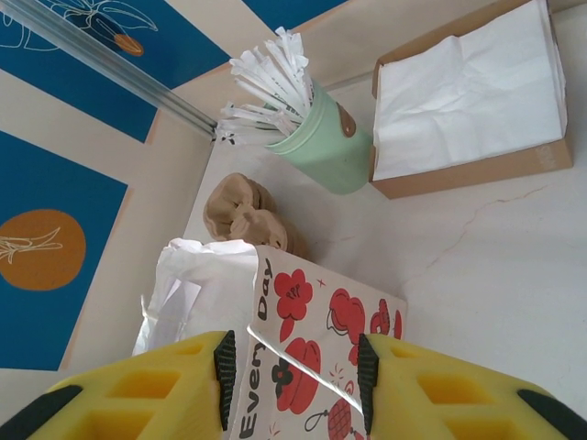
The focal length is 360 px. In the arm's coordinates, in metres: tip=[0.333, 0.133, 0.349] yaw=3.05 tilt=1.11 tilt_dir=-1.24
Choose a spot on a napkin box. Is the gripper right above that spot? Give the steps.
Napkin box: at (551, 156)
Going straight down, the gripper lands at: (535, 395)
Error right in the image ≈ 0.076 m
Error up in the image ≈ 0.210 m
Image right, in the arm's axes = (cos(yaw), sin(yaw)) = (cos(3.05), sin(3.05)) = (-0.996, 0.091)
Image up, in the arm's axes = (-sin(yaw), cos(yaw)) = (-0.091, -0.996)
Move = error right · image right + error up · image up = 0.076 · (-0.996, 0.091) + 0.210 · (-0.091, -0.996) = (-0.095, -0.202) m
Target = tip + move = (0.333, 0.133) + (-0.095, -0.202) = (0.238, -0.069) m
Distance to move = √((-0.095)² + (-0.202)²) = 0.223 m
Lined up (within 0.02 m)? 0.223 ≥ 0.02, so no
